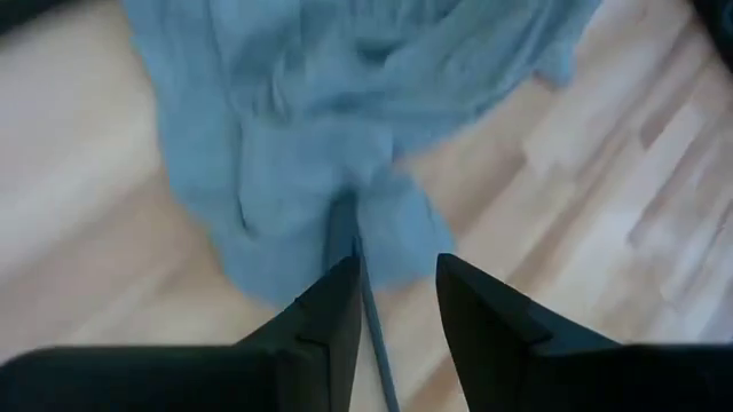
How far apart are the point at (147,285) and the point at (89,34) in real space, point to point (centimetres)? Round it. Roughly 18 cm.
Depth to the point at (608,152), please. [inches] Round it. 17 in, roughly.
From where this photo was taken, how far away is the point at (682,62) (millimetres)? Roughly 500 mm from the viewpoint.
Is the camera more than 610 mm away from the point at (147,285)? No
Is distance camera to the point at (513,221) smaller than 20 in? Yes
